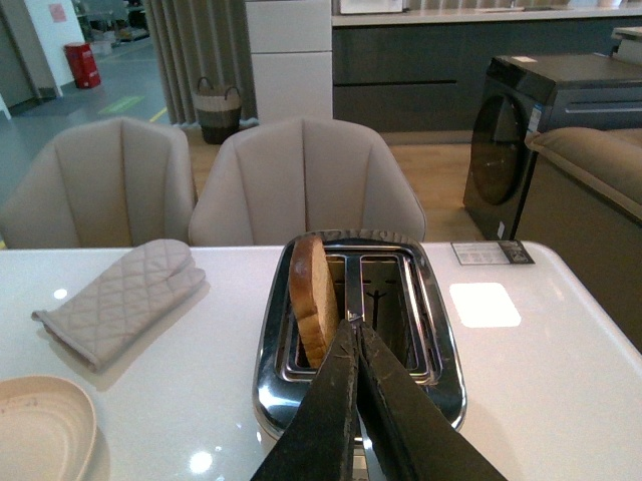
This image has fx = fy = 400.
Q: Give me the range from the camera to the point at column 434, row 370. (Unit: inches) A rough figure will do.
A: ~11 inches
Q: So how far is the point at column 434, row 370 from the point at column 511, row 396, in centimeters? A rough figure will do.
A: ~27 centimeters
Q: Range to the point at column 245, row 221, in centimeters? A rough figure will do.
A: ~89 centimeters
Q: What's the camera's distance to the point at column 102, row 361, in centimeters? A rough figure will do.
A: ~51 centimeters
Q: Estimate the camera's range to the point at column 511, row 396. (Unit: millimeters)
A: ~489 millimeters
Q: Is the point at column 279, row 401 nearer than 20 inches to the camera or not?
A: yes
